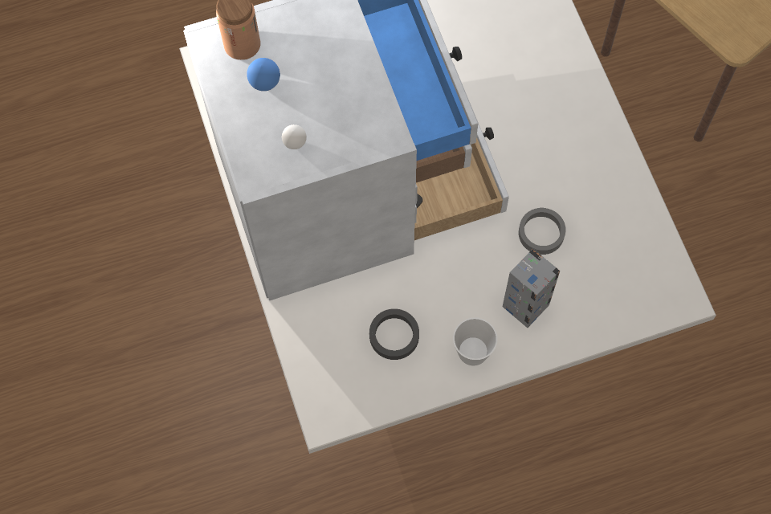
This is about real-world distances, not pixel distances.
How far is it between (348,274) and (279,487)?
0.960 m

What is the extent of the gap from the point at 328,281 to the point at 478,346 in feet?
1.099

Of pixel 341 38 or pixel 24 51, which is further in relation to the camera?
pixel 24 51

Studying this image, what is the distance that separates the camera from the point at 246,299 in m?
3.642

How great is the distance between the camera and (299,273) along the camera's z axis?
260.7 cm

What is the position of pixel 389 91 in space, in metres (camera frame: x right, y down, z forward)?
(0.008, -0.293, 2.315)

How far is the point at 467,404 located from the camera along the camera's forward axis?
3524 millimetres

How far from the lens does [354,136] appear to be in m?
2.283

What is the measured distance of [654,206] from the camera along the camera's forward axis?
275.6cm

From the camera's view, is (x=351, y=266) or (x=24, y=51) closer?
(x=351, y=266)

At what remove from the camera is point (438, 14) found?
2934mm

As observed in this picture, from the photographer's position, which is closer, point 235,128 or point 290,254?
point 235,128

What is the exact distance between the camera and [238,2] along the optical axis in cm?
223.3

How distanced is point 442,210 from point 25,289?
146.4 centimetres

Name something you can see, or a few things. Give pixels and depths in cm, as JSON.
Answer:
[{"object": "box", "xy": [530, 287], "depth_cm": 248.3}]

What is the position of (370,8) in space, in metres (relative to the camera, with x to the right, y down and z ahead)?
(-0.028, -0.466, 2.462)

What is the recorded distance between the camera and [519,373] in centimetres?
262.4

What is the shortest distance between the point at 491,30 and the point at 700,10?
2.618 feet
